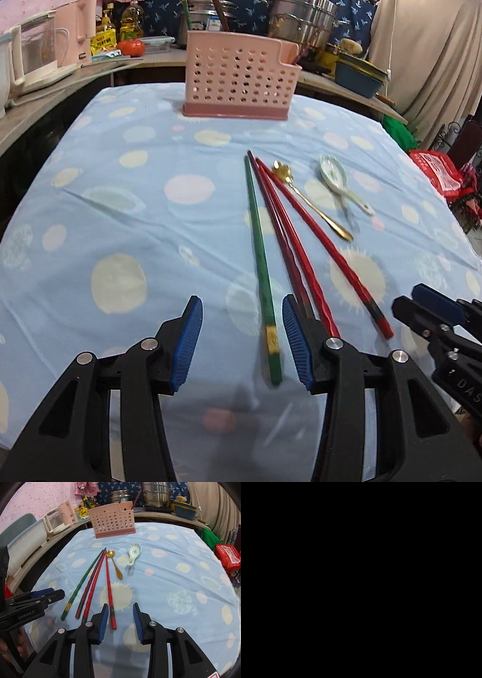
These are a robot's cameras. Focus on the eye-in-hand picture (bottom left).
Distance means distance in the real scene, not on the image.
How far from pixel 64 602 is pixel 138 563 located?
0.196 m

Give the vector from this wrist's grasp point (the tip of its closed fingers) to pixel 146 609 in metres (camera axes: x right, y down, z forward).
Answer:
(0.041, 0.007, 0.015)

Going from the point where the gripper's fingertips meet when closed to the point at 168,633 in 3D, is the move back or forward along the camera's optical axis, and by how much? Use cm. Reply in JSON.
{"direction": "back", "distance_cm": 6.1}

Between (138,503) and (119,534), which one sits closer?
(119,534)

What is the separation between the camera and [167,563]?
0.677 feet

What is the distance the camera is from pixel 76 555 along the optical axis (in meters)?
0.309

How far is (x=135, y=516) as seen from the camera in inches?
23.13

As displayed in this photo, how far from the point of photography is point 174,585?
163 millimetres

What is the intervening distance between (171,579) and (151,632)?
0.139 m

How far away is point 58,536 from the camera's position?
422mm

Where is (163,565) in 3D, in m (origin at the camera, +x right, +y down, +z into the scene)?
(0.101, -0.043, 0.203)

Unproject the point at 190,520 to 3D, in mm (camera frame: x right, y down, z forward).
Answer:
(561, -511, 472)

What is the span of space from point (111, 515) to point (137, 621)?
0.376 metres

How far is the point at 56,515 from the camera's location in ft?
1.428

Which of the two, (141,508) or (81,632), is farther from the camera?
(141,508)

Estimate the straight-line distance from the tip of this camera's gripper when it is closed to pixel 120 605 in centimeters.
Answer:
2.9

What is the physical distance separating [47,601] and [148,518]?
818 mm

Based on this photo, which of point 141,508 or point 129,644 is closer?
point 129,644

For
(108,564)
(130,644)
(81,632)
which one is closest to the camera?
(81,632)

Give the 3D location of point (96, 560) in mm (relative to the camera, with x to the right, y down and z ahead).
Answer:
(-71, -66, 257)

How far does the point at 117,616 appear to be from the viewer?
145mm

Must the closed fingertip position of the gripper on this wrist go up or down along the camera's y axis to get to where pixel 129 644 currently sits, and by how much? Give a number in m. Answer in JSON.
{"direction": "down", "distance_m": 0.051}

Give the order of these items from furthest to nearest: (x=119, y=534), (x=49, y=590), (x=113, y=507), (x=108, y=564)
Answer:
1. (x=119, y=534)
2. (x=113, y=507)
3. (x=108, y=564)
4. (x=49, y=590)

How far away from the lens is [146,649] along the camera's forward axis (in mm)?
104

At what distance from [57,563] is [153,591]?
355 millimetres

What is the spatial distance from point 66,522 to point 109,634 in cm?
87.3

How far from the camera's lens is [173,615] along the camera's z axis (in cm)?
12.7
